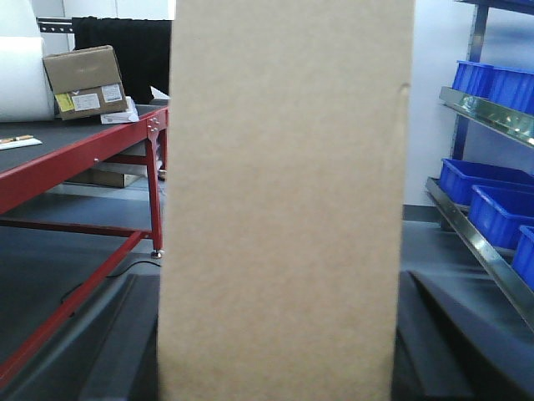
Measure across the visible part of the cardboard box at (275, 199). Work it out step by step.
Physical size: about 4.5 cm
Edges: (167, 194), (402, 206)
Size in the image = sqrt((402 - 167)^2 + (206 - 194)^2) = 235 px
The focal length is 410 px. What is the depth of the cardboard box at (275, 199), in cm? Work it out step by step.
Distance from the camera = focal length * physical size / size in the image = 410 * 4.5 / 235 = 7.9 cm
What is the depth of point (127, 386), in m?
0.066
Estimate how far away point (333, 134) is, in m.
0.077
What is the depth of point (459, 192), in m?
2.289
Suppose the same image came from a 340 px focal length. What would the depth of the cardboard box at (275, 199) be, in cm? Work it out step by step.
Distance from the camera = focal length * physical size / size in the image = 340 * 4.5 / 235 = 6.5 cm
